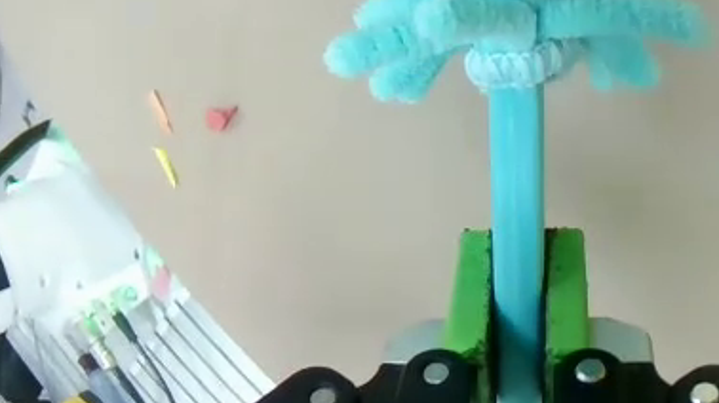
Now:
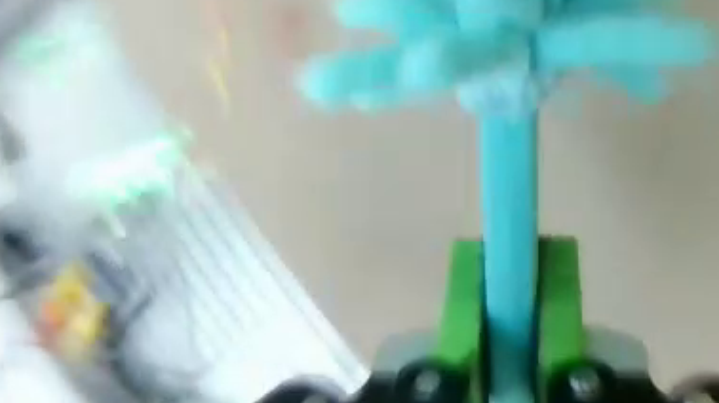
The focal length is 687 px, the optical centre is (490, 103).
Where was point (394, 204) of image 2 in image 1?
[345, 280]
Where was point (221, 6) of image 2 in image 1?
[167, 122]
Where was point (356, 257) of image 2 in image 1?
[320, 338]
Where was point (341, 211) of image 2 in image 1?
[299, 296]
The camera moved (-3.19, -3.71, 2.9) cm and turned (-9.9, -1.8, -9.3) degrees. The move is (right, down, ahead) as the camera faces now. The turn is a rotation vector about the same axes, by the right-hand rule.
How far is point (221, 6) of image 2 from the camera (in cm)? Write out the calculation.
Match in image 1: (167, 122)
Lens distortion: too large to triangulate
Depth ≈ 41.8 cm
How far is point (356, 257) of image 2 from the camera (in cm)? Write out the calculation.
Match in image 1: (320, 338)
Lens distortion: too large to triangulate
Depth ≈ 42.6 cm
